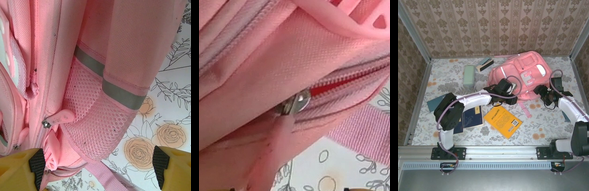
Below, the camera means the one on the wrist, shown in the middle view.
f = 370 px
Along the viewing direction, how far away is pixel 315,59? about 11.9 cm
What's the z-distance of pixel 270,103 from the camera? about 11.9 cm
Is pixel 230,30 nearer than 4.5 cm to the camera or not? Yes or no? no
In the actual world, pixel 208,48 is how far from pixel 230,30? about 0.9 cm
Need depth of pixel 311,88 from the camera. about 12.8 cm
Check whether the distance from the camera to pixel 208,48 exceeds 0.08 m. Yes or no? yes
